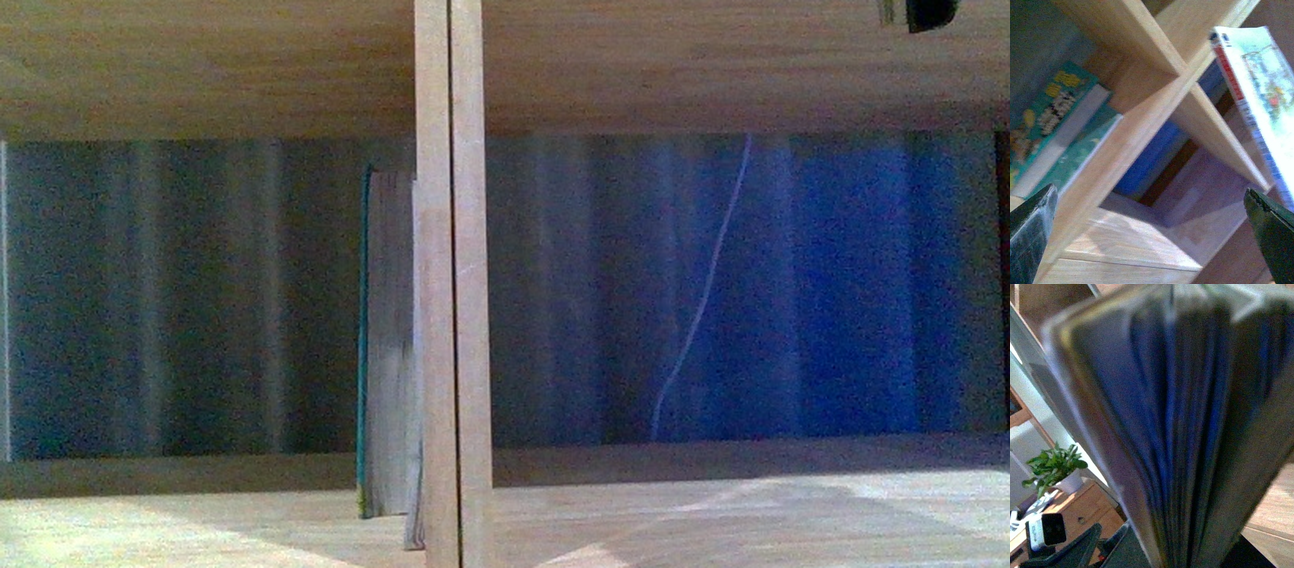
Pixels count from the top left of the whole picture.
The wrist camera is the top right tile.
Question: Distance from the end of the fingers to the thin paperback at column 1262, row 100, please.
1) 0.658 m
2) 0.165 m
3) 0.415 m
4) 0.262 m
Answer: 2

